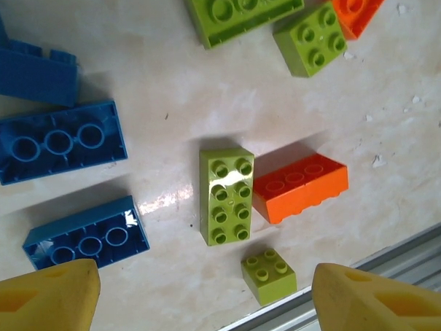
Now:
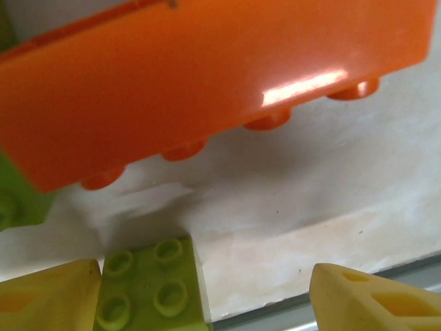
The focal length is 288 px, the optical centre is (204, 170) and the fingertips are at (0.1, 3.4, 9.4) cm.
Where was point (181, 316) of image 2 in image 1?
[286, 272]
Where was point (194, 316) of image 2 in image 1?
[291, 271]
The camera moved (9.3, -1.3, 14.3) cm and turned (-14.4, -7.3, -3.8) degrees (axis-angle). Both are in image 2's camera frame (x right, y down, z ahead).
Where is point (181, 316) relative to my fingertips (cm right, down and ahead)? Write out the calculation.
Same point in image 1: (286, 272)
Lens distortion: small
With the camera's turn undone = (286, 272) rotated by (14.4, 7.3, 3.8) degrees = (317, 205)
Disparity in x = 317 - 181 = 136 px
Pixels from centre = 317 - 204 = 113 px
Depth = (focal length * move right - pixels from centre * move ahead) / disparity = (288 * 9.3 - 113 * 14.3) / 136 = (2678.4 - 1615.9) / 136 = 1062.5 / 136 = 7.8 cm
Right of the camera = (x - centre x) * depth / focal length = (181 - 204) * 7.8 / 288 = -0.6 cm
Down from the camera = (y - centre y) * depth / focal length = (316 - 170) * 7.8 / 288 = 4.0 cm
From the fingertips = (right, down, depth) - fingertips = (-0.6, 4.0, 7.8) - (0.1, 3.4, 9.4) = (-0.7, 0.6, -1.6) cm
Between the fingers? yes
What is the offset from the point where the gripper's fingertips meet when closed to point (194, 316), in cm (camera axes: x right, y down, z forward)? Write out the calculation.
Same point in image 1: (291, 271)
Lens distortion: small
With the camera's turn undone = (291, 271) rotated by (14.4, 7.3, 3.8) degrees = (322, 204)
Disparity in x = 322 - 194 = 128 px
Pixels from centre = 322 - 204 = 118 px
Depth = (focal length * move right - pixels from centre * move ahead) / disparity = (288 * 9.3 - 118 * 14.3) / 128 = (2678.4 - 1687.4) / 128 = 991 / 128 = 7.7 cm
Right of the camera = (x - centre x) * depth / focal length = (194 - 204) * 7.7 / 288 = -0.3 cm
Down from the camera = (y - centre y) * depth / focal length = (316 - 170) * 7.7 / 288 = 3.9 cm
From the fingertips = (right, down, depth) - fingertips = (-0.3, 3.9, 7.7) - (0.1, 3.4, 9.4) = (-0.4, 0.5, -1.7) cm
Between the fingers? yes
